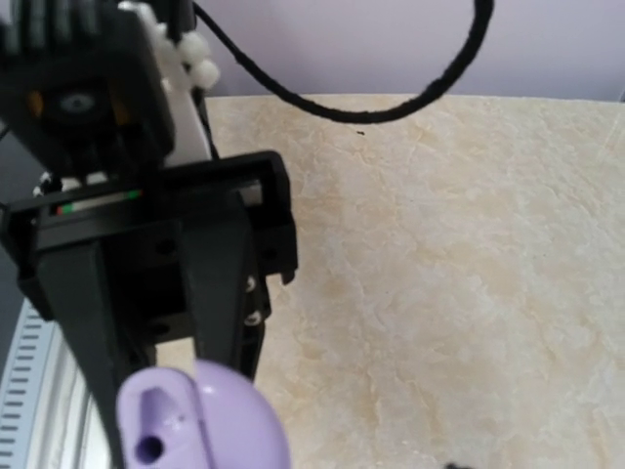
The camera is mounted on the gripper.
Input: Looking at this photo, what's the depth of the purple lid at (200, 422), in mm? A rough figure will do.
Output: The purple lid at (200, 422) sits 111 millimeters from the camera.
Input: Find the distance between the spot at (80, 315) and the camera. Give it in mm. A rough figure will do.
Output: Looking through the camera, the spot at (80, 315) is about 133 millimeters away.
Input: Need to know the nearer one: the spot at (95, 185) or the spot at (102, 392).
Output: Comparing the spot at (95, 185) with the spot at (102, 392), the nearer to the camera is the spot at (102, 392).
Input: the depth at the spot at (417, 179), in mm? A rough figure will do.
Output: The camera sees the spot at (417, 179) at a depth of 566 millimeters.
Input: Nearer to camera: the spot at (376, 237), or the spot at (81, 305)?
Output: Between the spot at (81, 305) and the spot at (376, 237), the nearer to the camera turns out to be the spot at (81, 305).
